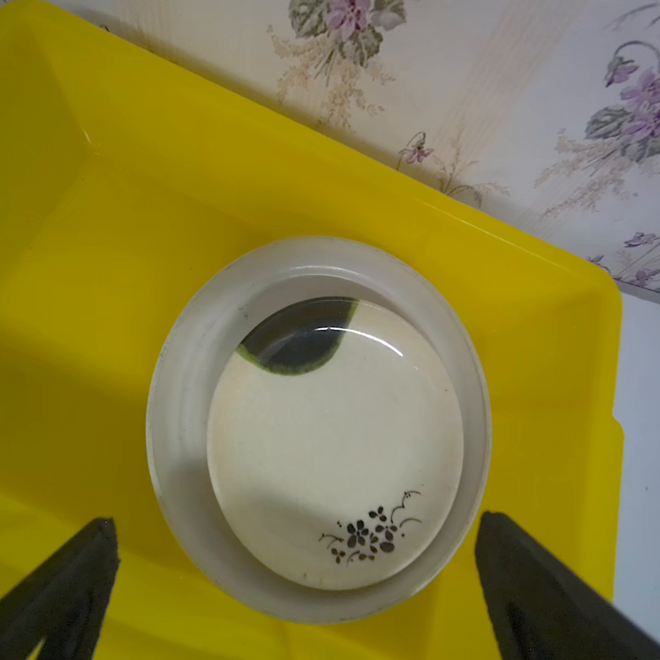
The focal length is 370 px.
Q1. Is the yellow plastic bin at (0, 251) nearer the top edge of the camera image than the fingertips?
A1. Yes

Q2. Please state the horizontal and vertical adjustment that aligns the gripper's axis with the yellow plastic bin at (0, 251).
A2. 186 mm left and 22 mm up

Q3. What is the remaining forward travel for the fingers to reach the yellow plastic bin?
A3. Approximately 169 mm

